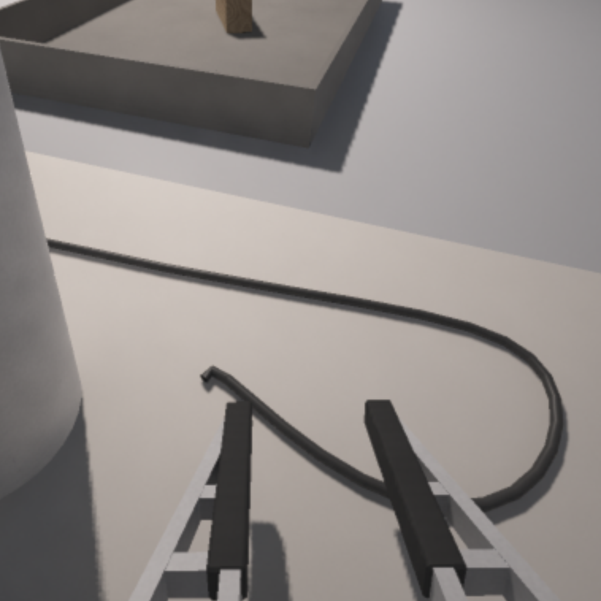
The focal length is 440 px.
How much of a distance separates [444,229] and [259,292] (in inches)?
3.52

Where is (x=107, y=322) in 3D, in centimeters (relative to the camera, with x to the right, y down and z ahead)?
(-6.6, 0.8, 14.4)

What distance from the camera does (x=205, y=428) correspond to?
124mm

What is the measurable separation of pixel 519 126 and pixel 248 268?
0.656ft

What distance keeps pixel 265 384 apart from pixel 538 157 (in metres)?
0.201

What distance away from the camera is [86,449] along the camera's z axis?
0.383 ft

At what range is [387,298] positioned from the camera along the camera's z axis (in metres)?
0.164

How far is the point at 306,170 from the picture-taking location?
218 mm

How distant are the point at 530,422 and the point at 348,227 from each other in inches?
3.78

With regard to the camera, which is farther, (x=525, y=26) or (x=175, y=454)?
(x=525, y=26)

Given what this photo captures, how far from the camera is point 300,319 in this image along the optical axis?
0.504 ft

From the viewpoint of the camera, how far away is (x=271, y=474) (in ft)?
0.388

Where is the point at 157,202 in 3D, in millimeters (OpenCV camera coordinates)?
(-64, -44, 190)

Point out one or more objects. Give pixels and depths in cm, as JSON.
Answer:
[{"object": "tray", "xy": [191, 30], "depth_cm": 33.5}, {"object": "block", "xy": [233, 0], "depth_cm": 31.9}]

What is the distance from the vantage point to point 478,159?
0.780 ft

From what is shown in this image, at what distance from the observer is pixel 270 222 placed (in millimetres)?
187
